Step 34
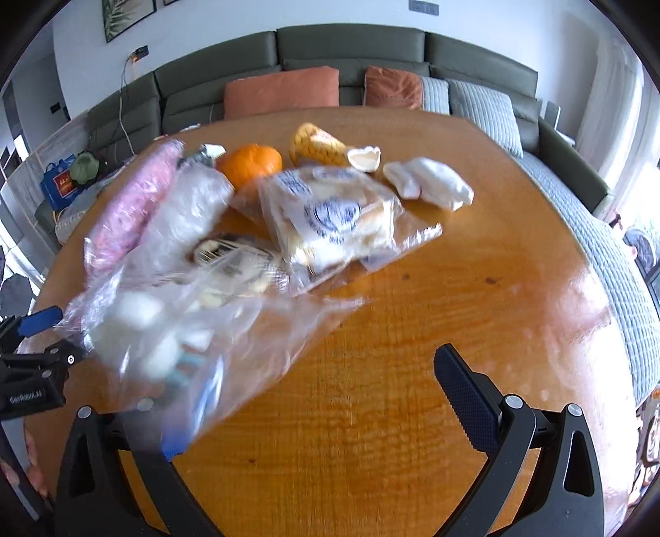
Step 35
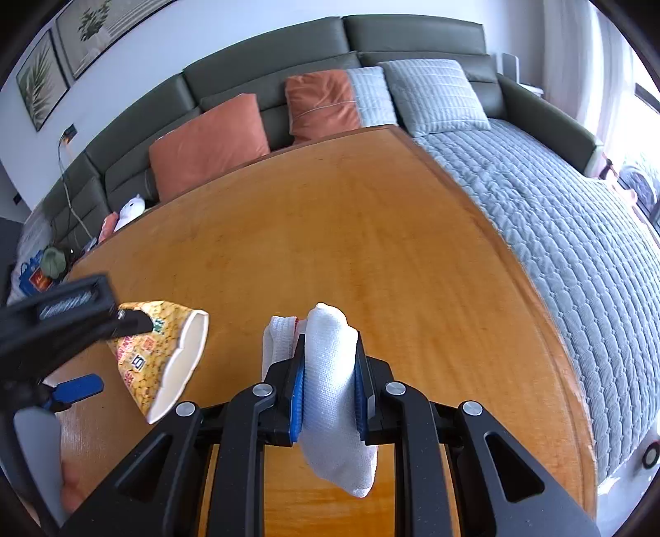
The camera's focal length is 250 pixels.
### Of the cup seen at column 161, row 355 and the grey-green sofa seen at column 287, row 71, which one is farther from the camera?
the grey-green sofa

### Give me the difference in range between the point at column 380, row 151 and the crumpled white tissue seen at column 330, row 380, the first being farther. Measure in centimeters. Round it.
roughly 19 cm

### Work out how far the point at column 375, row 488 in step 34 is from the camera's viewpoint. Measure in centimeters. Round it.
roughly 9 cm

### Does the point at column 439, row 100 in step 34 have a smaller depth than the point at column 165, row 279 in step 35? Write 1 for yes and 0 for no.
0

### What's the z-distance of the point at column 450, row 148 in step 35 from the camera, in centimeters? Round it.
roughly 71 cm

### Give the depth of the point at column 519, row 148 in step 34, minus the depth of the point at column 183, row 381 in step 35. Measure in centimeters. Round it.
70 cm

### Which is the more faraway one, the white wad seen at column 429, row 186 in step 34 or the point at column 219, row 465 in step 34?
the white wad seen at column 429, row 186 in step 34

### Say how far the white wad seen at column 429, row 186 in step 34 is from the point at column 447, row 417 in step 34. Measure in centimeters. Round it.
roughly 17 cm

